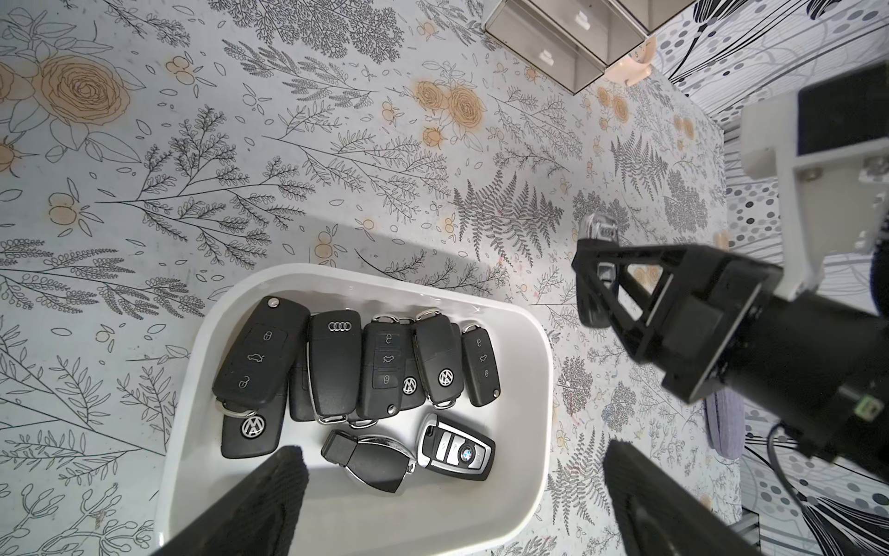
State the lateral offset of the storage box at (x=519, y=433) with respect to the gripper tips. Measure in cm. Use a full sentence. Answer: Seen from the wrist camera, the storage box at (x=519, y=433) is offset from the fingertips by 6.3 cm right.
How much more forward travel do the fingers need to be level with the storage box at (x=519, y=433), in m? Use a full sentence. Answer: Moving straight along its axis, the tool tip reaches the level of the storage box at (x=519, y=433) after 0.133 m.
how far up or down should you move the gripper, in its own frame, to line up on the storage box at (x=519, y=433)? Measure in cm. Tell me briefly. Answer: Move the gripper 15.8 cm down.
